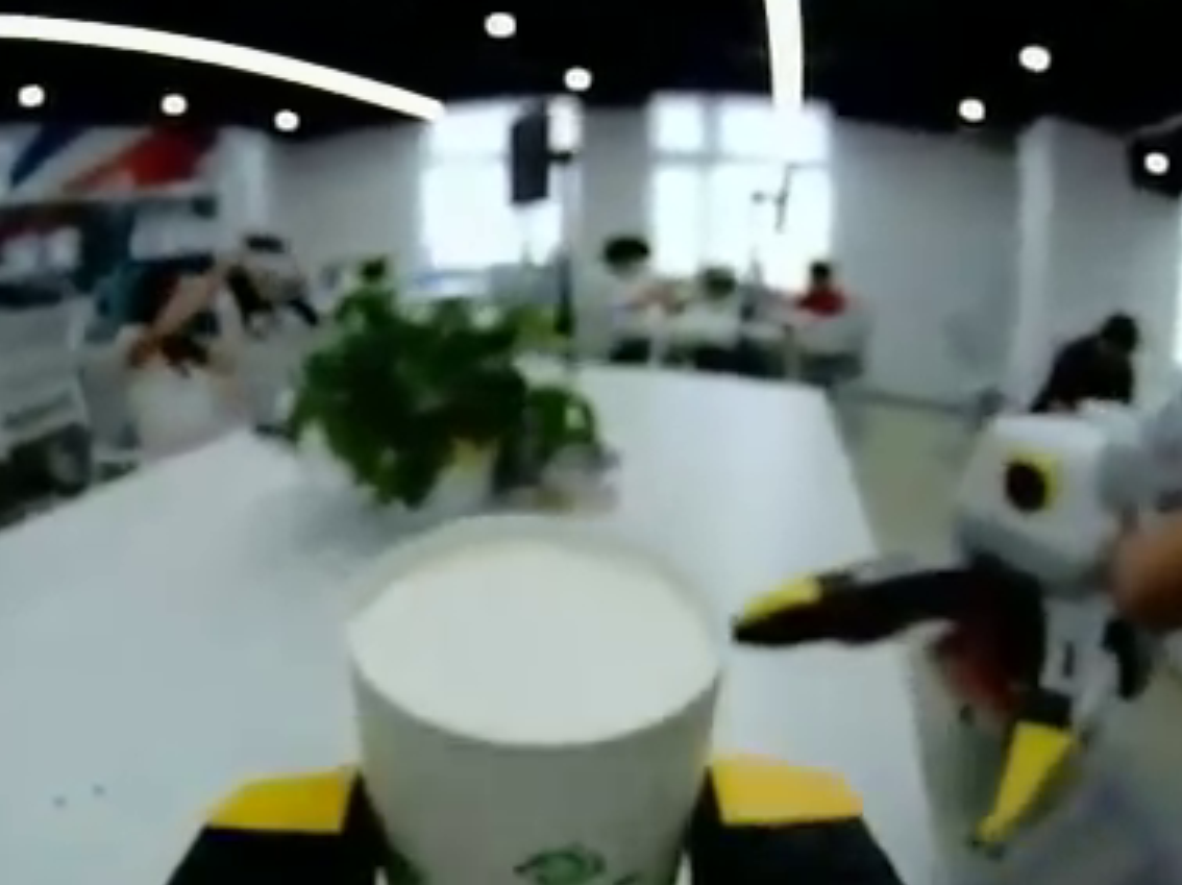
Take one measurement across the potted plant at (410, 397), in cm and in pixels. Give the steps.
Actual span ≈ 38.7 cm
Opposite edges: (297, 375), (598, 436)
Apparent span = √((598 − 297)² + (436 − 375)²) = 307 px
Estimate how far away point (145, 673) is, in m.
0.550
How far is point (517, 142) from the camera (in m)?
2.113
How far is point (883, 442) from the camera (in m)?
3.899
